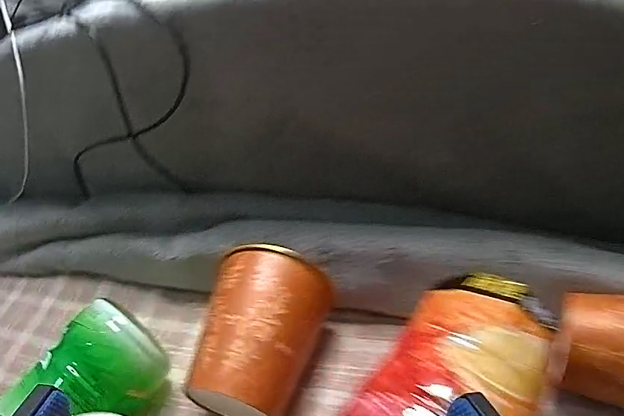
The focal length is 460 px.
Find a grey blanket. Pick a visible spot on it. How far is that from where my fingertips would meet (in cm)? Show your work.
Where the fingertips would meet: at (257, 390), depth: about 12.9 cm
Grey blanket: at (381, 254), depth: about 26.4 cm
Forward = object depth - fingertip depth = 26.4 - 12.9 = 13.5 cm
Right of the fingertips: about 7.4 cm
Down from the fingertips: about -4.2 cm
Distance = sqrt(forward^2 + right^2 + down^2) = sqrt(13.5^2 + 7.4^2 + (-4.2)^2) = 16.0 cm
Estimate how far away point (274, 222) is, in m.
0.30
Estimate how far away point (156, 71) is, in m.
0.27
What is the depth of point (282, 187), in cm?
30.8
